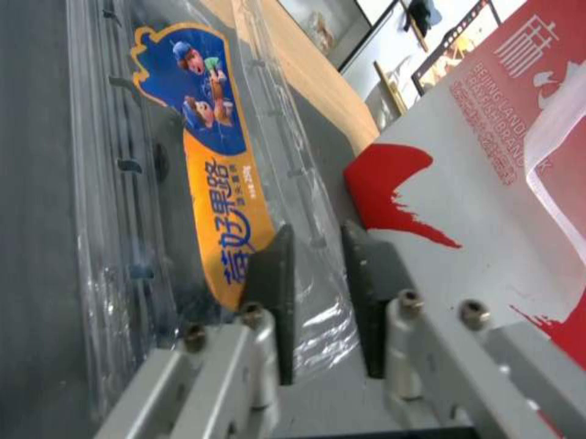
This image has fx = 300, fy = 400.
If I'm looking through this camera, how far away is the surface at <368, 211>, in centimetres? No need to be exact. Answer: 36 centimetres
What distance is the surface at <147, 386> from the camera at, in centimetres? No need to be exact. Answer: 7 centimetres
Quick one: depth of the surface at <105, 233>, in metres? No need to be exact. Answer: 0.12 metres
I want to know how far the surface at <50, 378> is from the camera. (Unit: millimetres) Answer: 94 millimetres
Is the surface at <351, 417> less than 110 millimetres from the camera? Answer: No
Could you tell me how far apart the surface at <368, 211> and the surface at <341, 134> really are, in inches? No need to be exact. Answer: 6 inches
